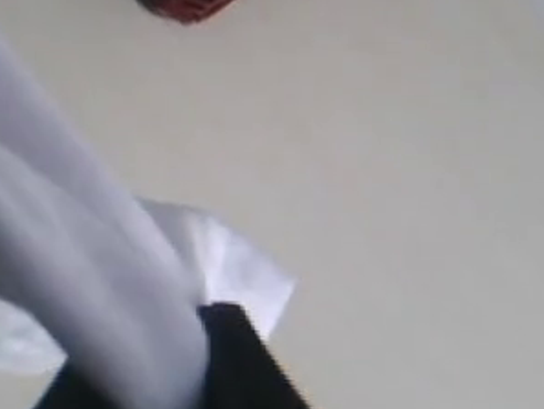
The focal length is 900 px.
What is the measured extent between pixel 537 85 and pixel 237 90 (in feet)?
0.803

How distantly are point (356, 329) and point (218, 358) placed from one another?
1.467ft

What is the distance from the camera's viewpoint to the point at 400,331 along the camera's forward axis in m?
0.555

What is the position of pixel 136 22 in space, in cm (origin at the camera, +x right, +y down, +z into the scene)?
(-8.0, -10.7, 52.5)

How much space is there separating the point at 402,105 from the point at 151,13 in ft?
0.592

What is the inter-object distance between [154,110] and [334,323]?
6.27 inches

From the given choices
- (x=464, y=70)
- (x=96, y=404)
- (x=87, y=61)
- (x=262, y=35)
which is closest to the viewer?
(x=96, y=404)

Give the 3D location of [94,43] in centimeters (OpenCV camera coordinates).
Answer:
(-10.2, -9.2, 50.6)

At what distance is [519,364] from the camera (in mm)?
590

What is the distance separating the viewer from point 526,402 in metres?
0.585

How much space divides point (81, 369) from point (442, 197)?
0.520 meters

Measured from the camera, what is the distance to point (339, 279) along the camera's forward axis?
544 millimetres

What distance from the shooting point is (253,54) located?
0.560m

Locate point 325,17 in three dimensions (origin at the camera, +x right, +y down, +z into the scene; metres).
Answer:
(0.035, -0.123, 0.595)

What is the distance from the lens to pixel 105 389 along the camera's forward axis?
0.305 ft

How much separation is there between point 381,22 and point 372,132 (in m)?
0.084

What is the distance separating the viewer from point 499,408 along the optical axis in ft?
1.885

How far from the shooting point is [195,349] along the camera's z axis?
0.103 m

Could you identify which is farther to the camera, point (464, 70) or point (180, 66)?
point (464, 70)

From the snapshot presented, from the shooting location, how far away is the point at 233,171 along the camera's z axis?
52.9 cm

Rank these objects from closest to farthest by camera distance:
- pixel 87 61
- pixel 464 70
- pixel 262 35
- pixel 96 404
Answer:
pixel 96 404 → pixel 87 61 → pixel 262 35 → pixel 464 70

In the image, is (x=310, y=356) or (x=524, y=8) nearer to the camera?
(x=310, y=356)

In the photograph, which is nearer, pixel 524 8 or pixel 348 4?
pixel 348 4
